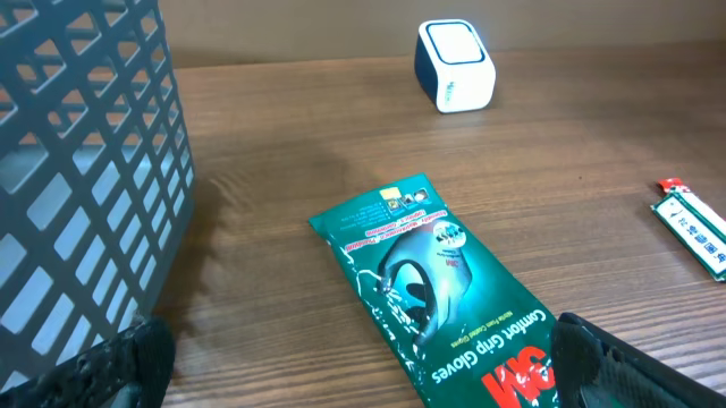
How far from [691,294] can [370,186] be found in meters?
0.32

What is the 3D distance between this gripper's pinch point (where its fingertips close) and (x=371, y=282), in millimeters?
218

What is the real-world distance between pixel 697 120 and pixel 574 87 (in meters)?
0.18

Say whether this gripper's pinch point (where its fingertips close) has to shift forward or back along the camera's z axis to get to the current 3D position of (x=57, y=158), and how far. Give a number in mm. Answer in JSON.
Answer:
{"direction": "forward", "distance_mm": 68}

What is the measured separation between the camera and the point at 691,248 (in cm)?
36.5

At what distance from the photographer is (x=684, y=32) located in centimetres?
74.6

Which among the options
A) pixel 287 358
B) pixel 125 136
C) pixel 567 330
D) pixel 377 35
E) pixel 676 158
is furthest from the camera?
pixel 377 35

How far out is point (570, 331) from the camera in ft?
0.28

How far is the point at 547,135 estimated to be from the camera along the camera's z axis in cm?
50.5

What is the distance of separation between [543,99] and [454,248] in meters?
0.37

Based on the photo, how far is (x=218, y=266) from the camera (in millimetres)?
333

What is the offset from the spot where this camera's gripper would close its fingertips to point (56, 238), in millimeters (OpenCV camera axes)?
(-139, -18, 70)

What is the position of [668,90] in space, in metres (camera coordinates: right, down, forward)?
(0.513, -0.194, 0.614)

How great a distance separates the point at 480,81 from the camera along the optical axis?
1.657 ft

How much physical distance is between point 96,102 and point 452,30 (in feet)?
1.56

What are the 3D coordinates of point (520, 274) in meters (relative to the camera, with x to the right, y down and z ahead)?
(0.145, 0.065, 0.343)

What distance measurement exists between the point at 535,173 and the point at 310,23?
1.364 feet

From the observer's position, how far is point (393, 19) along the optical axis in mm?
612

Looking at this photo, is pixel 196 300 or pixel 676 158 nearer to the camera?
pixel 196 300

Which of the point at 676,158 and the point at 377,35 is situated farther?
the point at 377,35

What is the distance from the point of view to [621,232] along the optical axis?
0.39m

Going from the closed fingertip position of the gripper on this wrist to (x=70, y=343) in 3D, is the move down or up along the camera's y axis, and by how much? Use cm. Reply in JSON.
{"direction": "down", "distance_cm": 3.6}

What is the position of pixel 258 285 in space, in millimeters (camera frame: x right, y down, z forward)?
(-93, 70, 322)

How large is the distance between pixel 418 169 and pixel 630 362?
1.239ft

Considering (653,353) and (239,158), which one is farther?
(239,158)

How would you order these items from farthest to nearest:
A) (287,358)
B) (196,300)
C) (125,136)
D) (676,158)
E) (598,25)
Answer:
(598,25) → (676,158) → (196,300) → (287,358) → (125,136)

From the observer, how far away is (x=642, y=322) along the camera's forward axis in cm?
31.5
